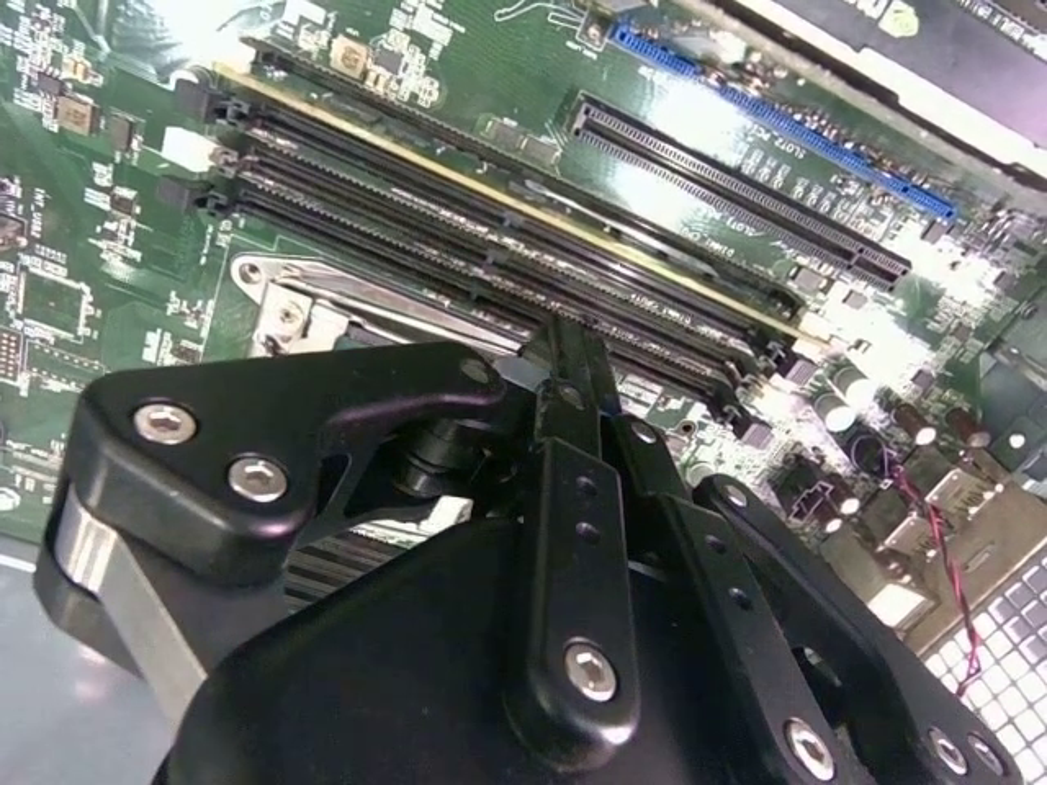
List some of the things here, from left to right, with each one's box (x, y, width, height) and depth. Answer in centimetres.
- green motherboard: [0, 0, 1047, 540], 15.4 cm
- red wire: [893, 466, 89, 231], 17.1 cm

